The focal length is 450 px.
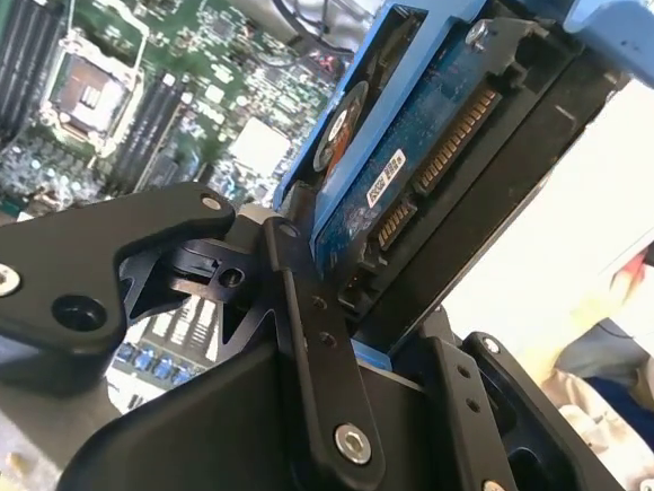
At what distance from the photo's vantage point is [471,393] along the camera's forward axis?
3.47 inches

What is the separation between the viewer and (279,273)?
9.3 centimetres

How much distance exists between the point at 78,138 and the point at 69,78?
0.055 metres

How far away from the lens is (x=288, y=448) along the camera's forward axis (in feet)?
0.216

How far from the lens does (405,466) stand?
0.074 m

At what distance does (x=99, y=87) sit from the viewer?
0.415 metres

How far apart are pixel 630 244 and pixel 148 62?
576 millimetres

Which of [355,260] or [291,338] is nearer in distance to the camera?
[291,338]

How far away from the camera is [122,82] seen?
412mm

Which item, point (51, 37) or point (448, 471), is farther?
point (51, 37)

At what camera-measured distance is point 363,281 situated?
10.6 centimetres

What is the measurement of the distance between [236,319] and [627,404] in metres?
1.145

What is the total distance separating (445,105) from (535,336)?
1.974 ft

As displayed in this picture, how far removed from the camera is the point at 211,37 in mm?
397

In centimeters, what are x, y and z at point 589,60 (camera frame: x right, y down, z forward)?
(4.7, -3.3, 7.9)

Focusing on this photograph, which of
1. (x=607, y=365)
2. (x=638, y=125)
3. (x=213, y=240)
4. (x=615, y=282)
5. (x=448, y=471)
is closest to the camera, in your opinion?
(x=448, y=471)

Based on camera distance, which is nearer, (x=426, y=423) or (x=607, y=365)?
(x=426, y=423)

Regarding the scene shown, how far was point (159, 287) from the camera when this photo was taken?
97 millimetres

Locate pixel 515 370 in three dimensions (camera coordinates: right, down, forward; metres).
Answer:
(0.047, 0.031, 0.110)

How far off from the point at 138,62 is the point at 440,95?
363 millimetres

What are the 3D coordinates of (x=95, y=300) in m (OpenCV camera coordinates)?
(-0.035, 0.008, 0.067)

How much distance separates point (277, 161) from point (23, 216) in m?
0.265

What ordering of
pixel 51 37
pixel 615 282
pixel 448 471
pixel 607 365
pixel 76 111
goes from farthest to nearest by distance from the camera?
pixel 607 365
pixel 615 282
pixel 76 111
pixel 51 37
pixel 448 471
